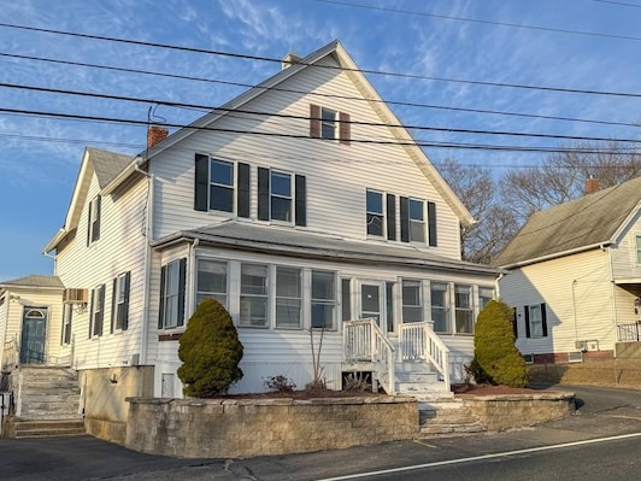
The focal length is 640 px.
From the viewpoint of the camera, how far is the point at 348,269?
56.4 feet

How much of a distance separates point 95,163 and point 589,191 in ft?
84.8

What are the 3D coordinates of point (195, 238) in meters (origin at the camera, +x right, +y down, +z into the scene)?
(-2.79, -0.05, 14.18)

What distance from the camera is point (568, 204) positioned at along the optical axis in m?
34.0

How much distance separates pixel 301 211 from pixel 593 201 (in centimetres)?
1934

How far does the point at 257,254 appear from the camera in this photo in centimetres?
1554

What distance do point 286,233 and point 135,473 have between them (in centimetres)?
867

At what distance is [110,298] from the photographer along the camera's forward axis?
728 inches

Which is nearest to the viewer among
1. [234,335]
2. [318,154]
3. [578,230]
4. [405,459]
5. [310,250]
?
[405,459]

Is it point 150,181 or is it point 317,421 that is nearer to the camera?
point 317,421

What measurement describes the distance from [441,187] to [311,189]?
5279 millimetres

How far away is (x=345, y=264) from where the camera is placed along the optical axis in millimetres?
17148

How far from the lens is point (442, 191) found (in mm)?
22042

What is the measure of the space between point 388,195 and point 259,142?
15.9ft

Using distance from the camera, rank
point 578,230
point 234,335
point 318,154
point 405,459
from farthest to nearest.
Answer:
1. point 578,230
2. point 318,154
3. point 234,335
4. point 405,459

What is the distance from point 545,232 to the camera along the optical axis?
3309cm

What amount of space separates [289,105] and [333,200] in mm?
3147

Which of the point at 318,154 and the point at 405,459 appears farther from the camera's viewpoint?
the point at 318,154

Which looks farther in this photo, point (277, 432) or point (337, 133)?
point (337, 133)

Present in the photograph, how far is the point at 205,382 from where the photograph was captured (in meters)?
12.9

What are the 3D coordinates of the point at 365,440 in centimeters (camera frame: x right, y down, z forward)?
(90, 401, 1273)

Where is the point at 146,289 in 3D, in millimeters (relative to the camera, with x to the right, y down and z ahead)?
(-4335, 1228, 15697)

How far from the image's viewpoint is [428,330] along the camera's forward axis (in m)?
16.3
